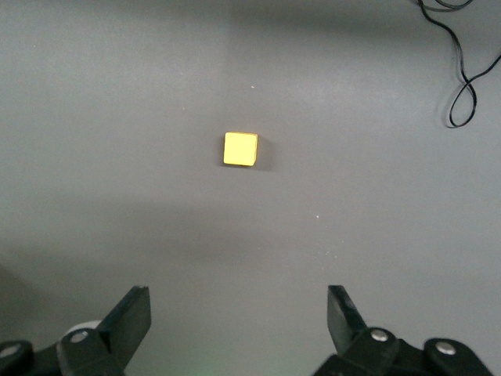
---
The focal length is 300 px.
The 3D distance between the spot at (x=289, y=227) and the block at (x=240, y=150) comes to 176 millimetres.
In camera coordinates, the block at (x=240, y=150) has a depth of 492 millimetres.
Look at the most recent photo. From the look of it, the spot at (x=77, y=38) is 527 millimetres from the camera.
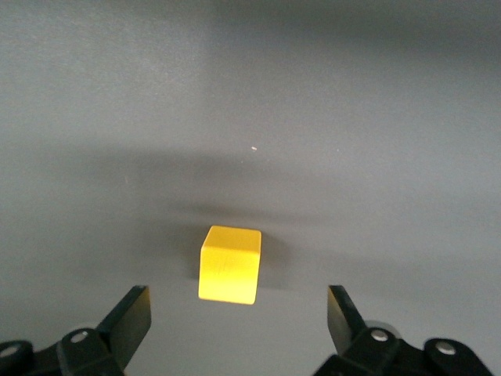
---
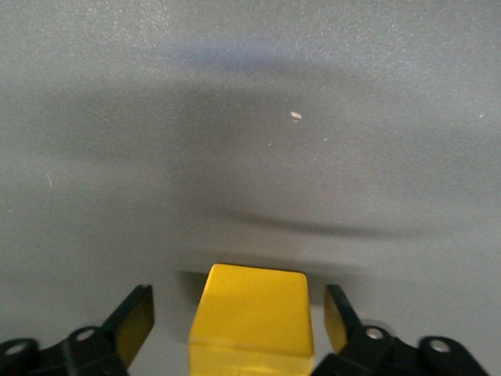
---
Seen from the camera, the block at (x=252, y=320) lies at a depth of 125 millimetres.
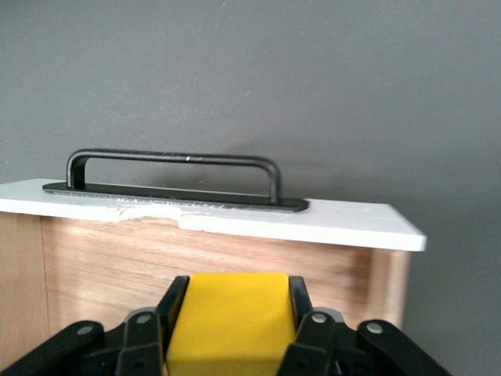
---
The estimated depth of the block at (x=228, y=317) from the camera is 122 millimetres.
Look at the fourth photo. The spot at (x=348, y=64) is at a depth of 315 millimetres.
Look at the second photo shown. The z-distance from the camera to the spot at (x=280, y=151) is 278 millimetres.
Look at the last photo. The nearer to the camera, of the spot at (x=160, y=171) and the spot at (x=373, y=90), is the spot at (x=373, y=90).
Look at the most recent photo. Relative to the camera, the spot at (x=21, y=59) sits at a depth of 373 millimetres.
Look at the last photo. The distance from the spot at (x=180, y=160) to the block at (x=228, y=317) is 119 millimetres.
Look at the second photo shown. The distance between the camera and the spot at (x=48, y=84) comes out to 272 millimetres.
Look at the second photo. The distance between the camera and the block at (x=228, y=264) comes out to 251 millimetres.
